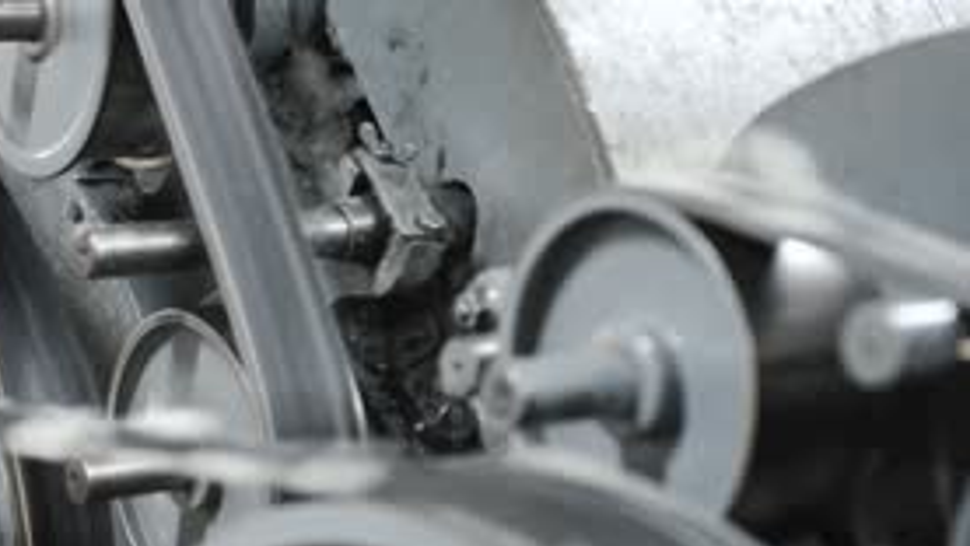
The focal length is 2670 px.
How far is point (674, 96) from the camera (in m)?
1.233
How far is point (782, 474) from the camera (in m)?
1.038
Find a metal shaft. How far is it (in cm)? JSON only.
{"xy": [190, 250], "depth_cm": 134.4}
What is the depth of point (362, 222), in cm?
127.5
